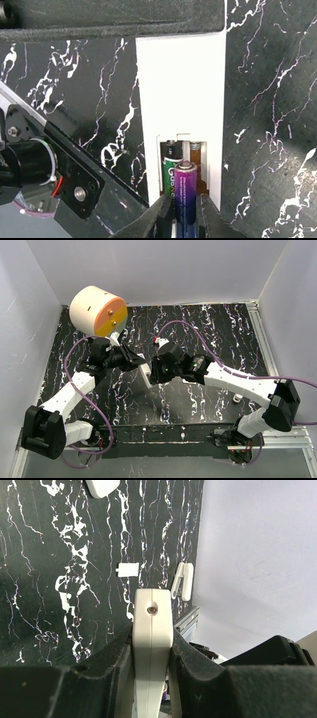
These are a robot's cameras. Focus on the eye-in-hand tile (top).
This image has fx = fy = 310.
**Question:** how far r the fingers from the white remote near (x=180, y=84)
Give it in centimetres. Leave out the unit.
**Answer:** 5.7

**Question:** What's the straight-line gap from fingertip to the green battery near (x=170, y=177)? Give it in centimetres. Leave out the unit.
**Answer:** 1.6

